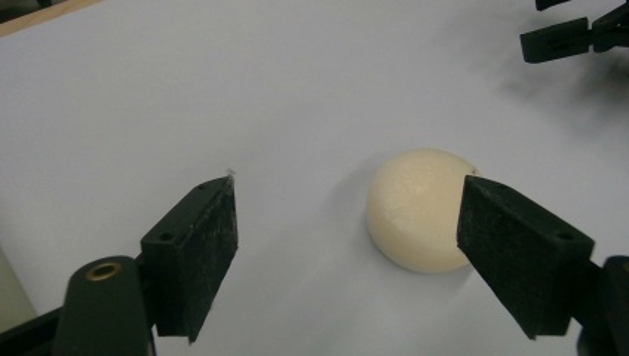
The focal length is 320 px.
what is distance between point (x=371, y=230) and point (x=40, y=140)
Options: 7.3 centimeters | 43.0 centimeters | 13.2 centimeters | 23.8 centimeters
23.8 centimeters
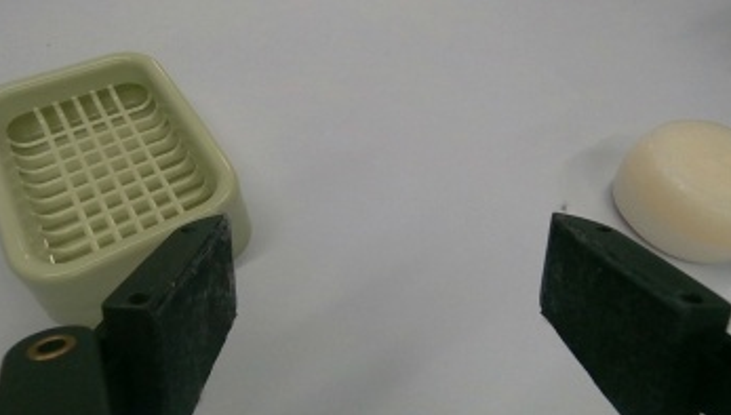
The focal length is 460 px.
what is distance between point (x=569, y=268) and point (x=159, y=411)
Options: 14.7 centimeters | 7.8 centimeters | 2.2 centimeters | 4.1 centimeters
7.8 centimeters
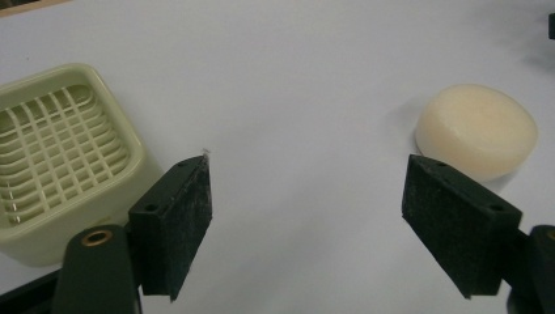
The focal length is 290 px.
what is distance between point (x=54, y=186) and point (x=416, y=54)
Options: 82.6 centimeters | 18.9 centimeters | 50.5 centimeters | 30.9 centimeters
30.9 centimeters
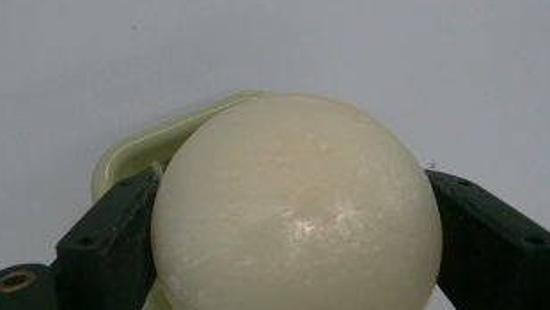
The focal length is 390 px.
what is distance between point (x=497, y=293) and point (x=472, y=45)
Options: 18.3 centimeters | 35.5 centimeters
18.3 centimeters
